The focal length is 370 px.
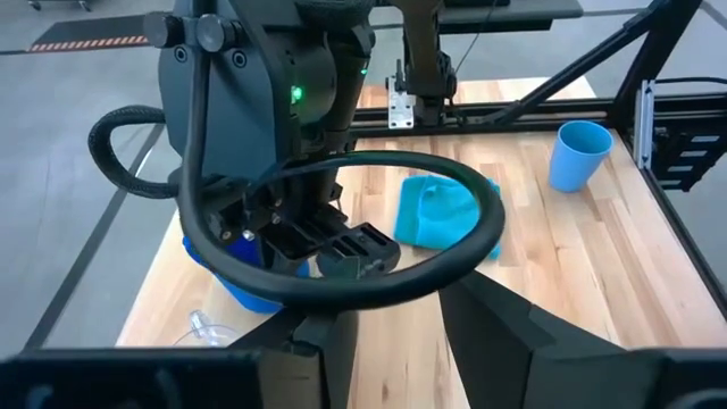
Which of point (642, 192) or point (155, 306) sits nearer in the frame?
point (155, 306)

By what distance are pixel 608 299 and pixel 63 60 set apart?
3.95 metres

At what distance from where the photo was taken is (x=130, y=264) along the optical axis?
164.1cm

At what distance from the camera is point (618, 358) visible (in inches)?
1.58

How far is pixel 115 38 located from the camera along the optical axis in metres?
3.12

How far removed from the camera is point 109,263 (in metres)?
1.66

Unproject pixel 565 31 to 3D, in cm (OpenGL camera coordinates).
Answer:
(130.2, 116.1, -238.8)

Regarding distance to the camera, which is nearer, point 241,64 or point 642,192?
point 241,64

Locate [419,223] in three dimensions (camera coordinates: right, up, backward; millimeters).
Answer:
(84, -24, -583)

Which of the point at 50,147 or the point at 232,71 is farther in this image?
the point at 50,147

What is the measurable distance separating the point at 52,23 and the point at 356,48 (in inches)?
182.19

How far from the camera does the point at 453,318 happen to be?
92mm

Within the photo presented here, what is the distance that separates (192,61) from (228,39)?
21 millimetres

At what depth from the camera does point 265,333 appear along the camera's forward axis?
6.2 centimetres

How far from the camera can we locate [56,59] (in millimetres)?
2964

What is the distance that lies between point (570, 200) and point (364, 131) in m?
0.40

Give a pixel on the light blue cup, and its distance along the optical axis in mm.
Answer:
[582, 156], 552 mm

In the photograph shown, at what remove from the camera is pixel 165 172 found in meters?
2.02
